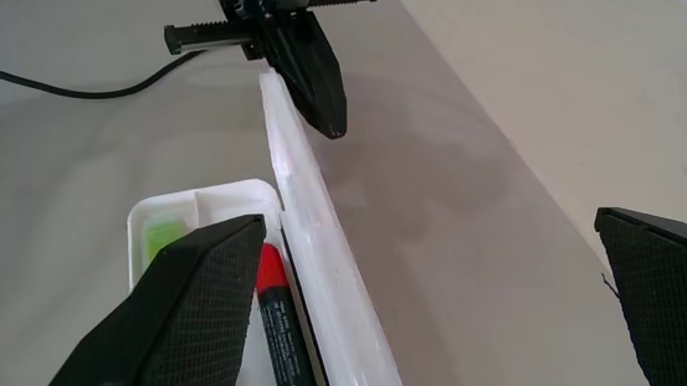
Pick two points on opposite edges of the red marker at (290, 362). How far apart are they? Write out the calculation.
True size ~ 1.7 cm
Edges: (274, 367), (309, 358)
Apparent size = sqrt((309 - 274)**2 + (367 - 358)**2) = 36 px
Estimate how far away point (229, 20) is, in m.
0.266
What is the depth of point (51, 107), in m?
0.346
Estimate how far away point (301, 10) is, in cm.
25.9
